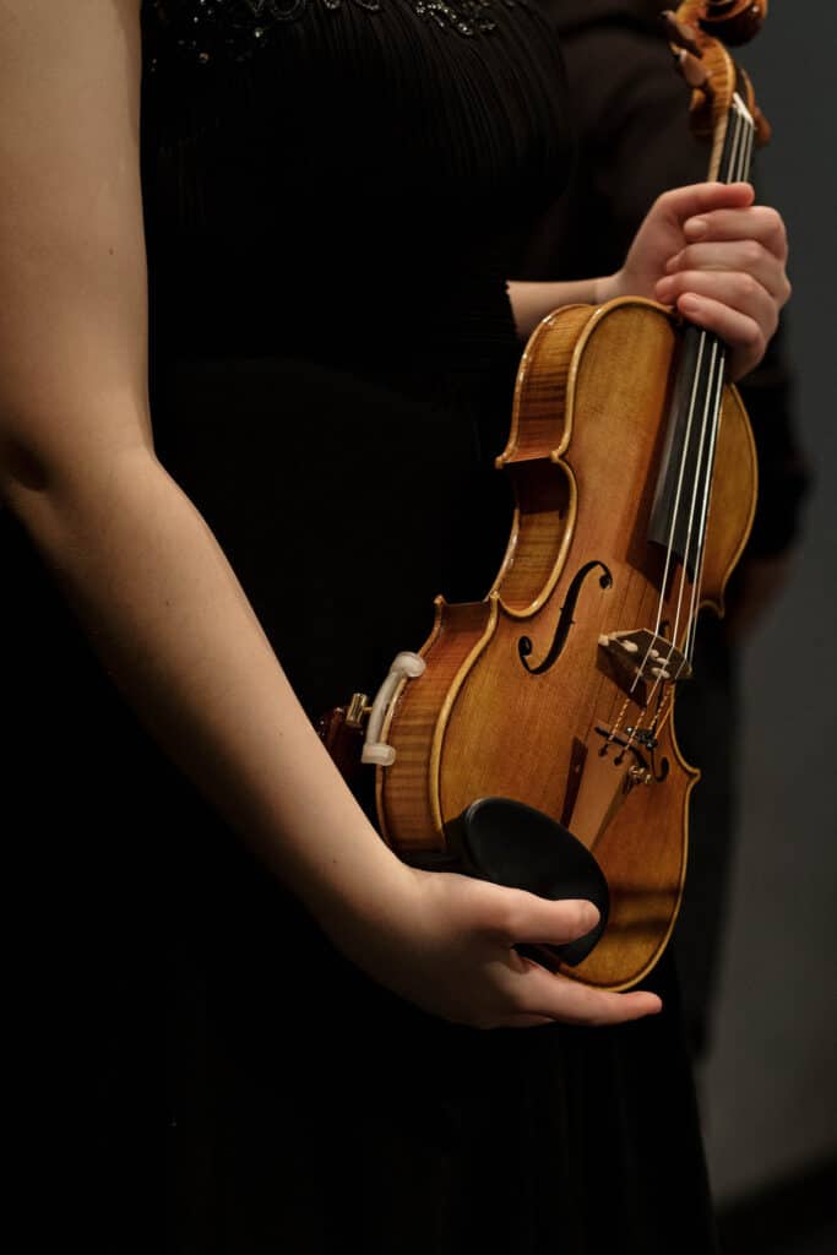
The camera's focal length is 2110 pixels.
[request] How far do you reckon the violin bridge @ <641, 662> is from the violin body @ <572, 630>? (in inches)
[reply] 1.7 inches.
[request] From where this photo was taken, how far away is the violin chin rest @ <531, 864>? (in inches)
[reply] 36.7 inches.
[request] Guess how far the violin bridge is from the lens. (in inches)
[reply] 40.9 inches.
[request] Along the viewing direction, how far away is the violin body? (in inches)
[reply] 40.1 inches.
